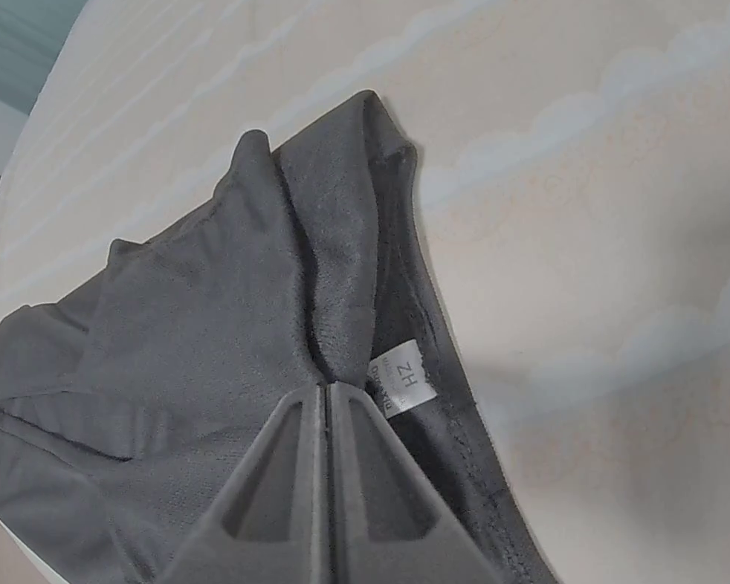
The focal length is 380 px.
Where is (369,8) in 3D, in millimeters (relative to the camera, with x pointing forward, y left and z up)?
(169, -6, 149)

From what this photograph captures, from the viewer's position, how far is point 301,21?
195 mm

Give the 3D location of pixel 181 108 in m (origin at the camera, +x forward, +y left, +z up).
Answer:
(0.246, 0.139, 0.135)

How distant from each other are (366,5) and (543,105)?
0.12 metres

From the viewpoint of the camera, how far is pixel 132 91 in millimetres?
309

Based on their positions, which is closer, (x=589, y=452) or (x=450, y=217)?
(x=589, y=452)

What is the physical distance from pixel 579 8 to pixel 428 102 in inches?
2.92

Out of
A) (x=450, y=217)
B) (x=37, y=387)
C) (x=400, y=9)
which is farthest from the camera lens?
(x=37, y=387)

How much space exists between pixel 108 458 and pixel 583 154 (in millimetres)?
269

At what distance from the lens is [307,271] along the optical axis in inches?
5.36

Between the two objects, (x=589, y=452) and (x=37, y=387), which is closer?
(x=589, y=452)

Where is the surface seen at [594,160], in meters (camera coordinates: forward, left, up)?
(0.111, -0.076, 0.039)

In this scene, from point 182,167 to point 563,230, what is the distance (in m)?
0.22

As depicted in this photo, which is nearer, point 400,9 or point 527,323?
point 527,323

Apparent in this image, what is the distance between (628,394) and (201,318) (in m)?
0.16

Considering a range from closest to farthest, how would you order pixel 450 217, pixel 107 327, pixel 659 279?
pixel 659 279 < pixel 450 217 < pixel 107 327

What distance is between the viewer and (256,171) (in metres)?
0.15

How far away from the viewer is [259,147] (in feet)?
0.51

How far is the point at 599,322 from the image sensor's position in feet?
0.35

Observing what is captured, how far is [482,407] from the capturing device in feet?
0.39

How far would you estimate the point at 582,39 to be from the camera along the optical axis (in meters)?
0.11

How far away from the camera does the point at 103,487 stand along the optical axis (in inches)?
6.85

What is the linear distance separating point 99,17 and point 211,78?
0.70 meters
